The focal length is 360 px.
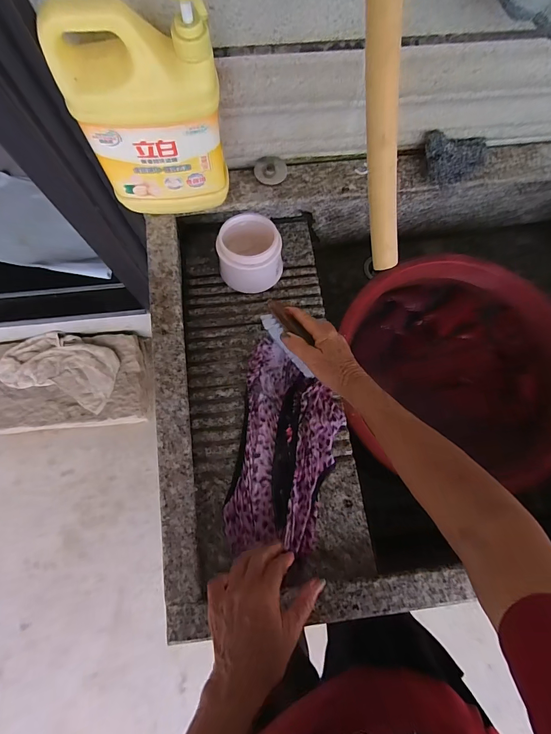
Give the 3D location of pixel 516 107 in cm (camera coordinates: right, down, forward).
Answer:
(31.5, -33.9, 46.7)

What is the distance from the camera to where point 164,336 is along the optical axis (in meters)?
0.46

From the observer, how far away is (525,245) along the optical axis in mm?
776

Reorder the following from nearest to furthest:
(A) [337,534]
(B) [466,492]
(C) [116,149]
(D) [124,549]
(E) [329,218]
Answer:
(B) [466,492] → (C) [116,149] → (A) [337,534] → (E) [329,218] → (D) [124,549]

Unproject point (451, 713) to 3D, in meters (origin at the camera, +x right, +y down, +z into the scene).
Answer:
(0.176, 0.346, 0.357)

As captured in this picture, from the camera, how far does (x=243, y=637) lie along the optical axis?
0.33 meters

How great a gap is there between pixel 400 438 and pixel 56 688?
1330 millimetres

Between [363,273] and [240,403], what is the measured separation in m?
0.38

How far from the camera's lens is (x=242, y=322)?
557 mm

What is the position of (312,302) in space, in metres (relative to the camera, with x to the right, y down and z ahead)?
(0.059, -0.102, 0.567)

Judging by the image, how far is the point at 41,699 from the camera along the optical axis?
1.03m

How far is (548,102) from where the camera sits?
463 millimetres

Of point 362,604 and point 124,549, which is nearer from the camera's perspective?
point 362,604

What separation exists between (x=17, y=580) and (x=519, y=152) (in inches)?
63.60

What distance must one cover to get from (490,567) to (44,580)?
4.311 ft

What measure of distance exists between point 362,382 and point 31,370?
1.07 metres

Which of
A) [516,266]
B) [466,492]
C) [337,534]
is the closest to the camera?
[466,492]

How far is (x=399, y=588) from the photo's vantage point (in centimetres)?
39.5

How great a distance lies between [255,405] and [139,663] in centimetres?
95.1

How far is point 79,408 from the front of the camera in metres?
1.07

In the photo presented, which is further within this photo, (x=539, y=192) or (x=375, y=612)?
(x=539, y=192)

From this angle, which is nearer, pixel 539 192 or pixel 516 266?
pixel 539 192

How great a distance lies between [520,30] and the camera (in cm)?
38.3
